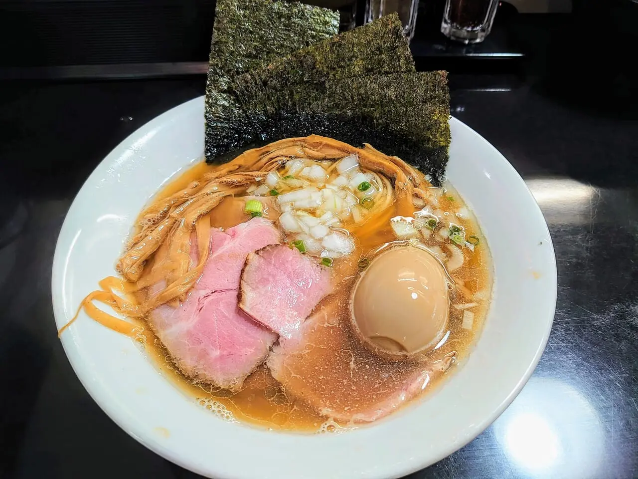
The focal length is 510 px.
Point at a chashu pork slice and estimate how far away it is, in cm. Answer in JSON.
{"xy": [219, 312], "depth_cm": 25.0}
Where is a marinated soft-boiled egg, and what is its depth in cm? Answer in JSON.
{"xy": [400, 302], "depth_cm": 23.7}
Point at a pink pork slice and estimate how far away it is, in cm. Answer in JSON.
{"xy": [345, 370], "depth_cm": 24.7}
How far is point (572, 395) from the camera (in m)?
0.266
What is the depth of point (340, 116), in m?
0.307
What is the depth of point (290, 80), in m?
0.300
